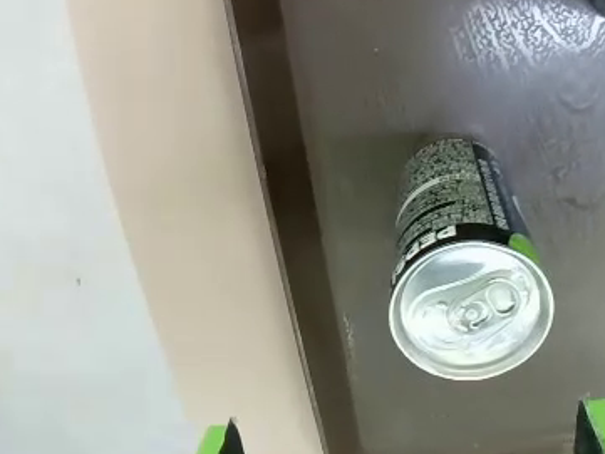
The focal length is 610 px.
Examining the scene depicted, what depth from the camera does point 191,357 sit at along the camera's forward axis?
358mm

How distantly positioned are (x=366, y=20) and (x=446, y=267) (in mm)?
135

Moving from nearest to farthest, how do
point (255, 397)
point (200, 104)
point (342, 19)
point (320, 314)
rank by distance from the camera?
1. point (342, 19)
2. point (200, 104)
3. point (320, 314)
4. point (255, 397)

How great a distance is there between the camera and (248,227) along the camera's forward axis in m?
0.316

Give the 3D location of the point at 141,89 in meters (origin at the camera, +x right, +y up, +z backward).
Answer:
(-0.081, 0.068, -0.292)

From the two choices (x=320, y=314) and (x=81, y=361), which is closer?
(x=320, y=314)

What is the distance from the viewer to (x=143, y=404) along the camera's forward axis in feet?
4.432

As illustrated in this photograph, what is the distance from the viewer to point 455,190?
0.213 meters

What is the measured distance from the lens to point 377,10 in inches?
10.20

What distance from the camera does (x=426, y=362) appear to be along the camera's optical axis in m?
0.192

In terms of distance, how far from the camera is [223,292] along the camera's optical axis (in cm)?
33.4

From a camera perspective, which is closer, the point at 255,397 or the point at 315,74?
the point at 315,74

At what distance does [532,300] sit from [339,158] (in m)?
0.136

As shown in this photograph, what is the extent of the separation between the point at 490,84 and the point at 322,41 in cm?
7.9

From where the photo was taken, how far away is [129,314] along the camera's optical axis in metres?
1.238

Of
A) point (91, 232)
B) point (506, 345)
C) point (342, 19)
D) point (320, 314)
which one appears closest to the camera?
point (506, 345)

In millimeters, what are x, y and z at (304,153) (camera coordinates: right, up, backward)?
(1, 35, -291)

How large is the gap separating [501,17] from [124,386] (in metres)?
1.277

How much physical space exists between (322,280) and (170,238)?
0.281ft

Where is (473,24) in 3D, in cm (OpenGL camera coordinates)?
(7.5, 9.2, -25.5)

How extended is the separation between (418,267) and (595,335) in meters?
0.192

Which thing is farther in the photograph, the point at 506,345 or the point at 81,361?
the point at 81,361

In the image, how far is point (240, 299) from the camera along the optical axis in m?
0.335
